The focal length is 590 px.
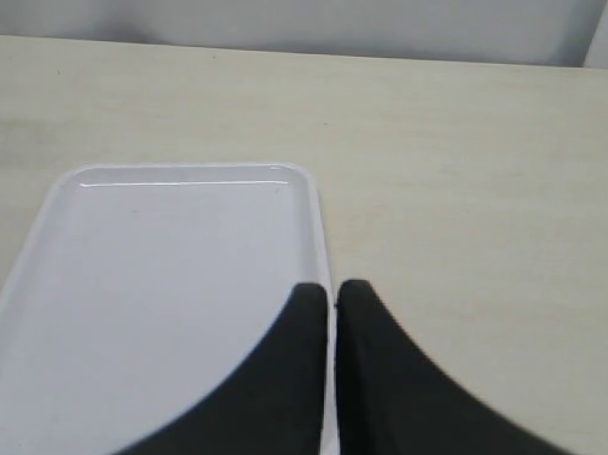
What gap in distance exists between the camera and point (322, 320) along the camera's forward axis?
100mm

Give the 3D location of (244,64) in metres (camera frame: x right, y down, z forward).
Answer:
(-0.064, -0.177, 0.636)

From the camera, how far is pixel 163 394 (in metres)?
0.321

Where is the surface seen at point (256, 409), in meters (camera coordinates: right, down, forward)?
(-0.005, 0.021, 0.072)

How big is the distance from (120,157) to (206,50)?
22.7 centimetres

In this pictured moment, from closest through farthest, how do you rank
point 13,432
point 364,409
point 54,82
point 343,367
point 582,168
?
point 364,409
point 343,367
point 13,432
point 582,168
point 54,82

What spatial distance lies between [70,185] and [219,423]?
1.373ft

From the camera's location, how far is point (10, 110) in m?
0.540

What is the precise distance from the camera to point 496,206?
45.4 cm

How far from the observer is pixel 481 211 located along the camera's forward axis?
44.8 cm

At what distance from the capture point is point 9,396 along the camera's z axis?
0.317 meters

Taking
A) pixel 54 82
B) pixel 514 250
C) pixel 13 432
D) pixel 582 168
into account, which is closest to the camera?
pixel 13 432

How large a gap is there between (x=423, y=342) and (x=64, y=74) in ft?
1.496

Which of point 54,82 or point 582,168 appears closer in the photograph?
point 582,168

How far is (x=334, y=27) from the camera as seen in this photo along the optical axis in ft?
2.190

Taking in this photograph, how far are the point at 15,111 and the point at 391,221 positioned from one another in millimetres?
354

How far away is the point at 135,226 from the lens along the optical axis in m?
0.423

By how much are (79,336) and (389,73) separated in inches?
16.72

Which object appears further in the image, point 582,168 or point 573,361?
point 582,168

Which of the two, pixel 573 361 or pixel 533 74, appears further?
pixel 533 74

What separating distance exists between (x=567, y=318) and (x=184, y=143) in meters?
0.324

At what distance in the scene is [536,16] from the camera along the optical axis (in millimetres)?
642

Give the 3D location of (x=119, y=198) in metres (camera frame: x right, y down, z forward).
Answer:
(-0.138, -0.022, 0.447)
